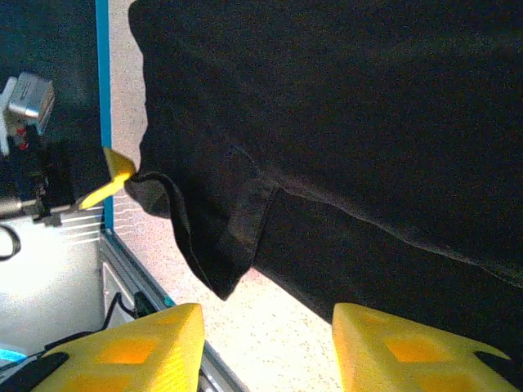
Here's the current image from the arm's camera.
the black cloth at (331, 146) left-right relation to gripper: Right
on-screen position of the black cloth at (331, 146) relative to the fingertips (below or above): Above
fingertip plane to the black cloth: 135 mm
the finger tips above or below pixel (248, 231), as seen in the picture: Below
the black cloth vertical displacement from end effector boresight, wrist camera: Up 11 mm
